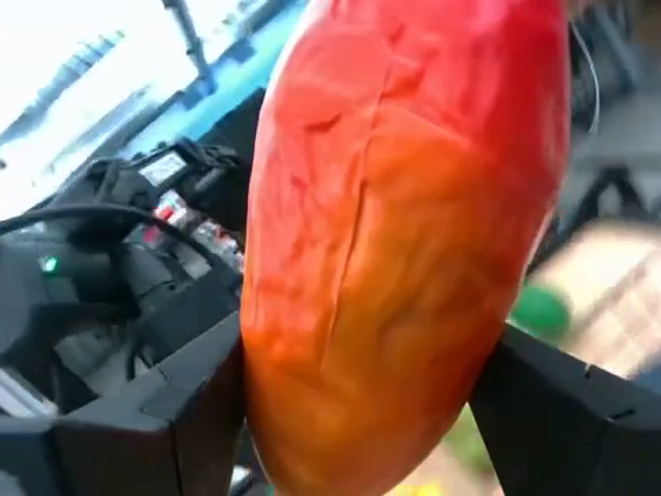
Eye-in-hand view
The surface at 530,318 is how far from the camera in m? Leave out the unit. 0.532
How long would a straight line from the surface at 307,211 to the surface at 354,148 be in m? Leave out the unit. 0.012
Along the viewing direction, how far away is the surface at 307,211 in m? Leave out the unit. 0.069
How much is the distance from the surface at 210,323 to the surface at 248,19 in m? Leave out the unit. 4.853
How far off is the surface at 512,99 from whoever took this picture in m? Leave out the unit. 0.065
